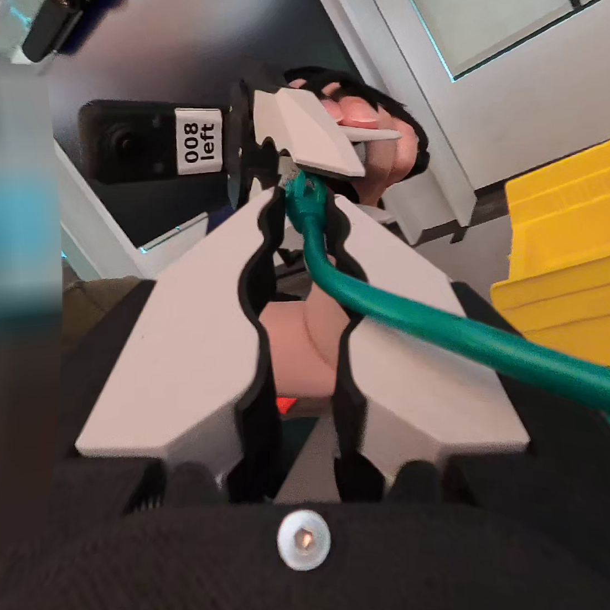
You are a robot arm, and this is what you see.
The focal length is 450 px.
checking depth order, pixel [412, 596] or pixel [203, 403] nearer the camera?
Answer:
Pixel [412, 596].
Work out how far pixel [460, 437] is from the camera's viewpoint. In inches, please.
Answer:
About 2.7 inches.
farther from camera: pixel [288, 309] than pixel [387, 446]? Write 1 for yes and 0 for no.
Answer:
1
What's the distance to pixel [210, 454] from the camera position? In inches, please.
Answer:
About 2.9 inches.
